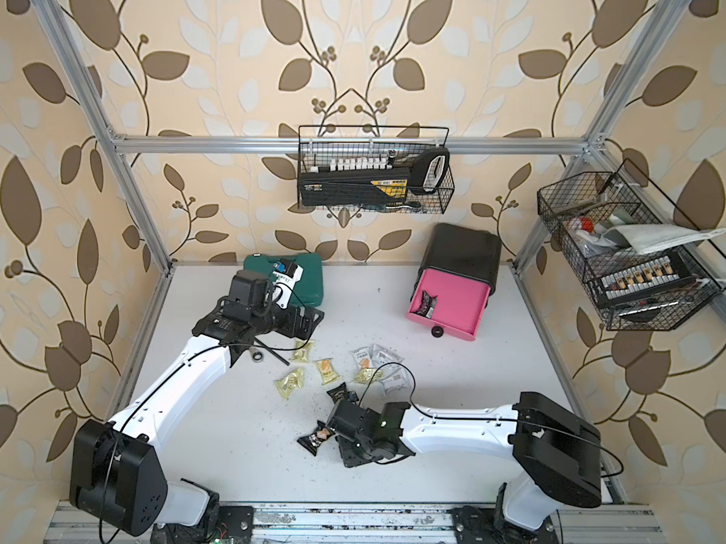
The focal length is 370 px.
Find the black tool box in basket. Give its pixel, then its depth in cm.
(343, 182), 83.4 cm
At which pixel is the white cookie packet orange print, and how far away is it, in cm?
(363, 356), 99.3 cm
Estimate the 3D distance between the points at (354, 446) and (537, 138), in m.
0.866
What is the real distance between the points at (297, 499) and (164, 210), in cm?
86.9
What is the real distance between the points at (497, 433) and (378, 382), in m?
0.481
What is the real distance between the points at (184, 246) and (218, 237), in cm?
12.9
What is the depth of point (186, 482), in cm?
67.4
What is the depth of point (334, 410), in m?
0.682
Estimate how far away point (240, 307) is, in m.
0.622
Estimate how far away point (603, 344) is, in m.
0.914
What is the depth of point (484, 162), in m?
0.984
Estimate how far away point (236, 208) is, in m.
1.097
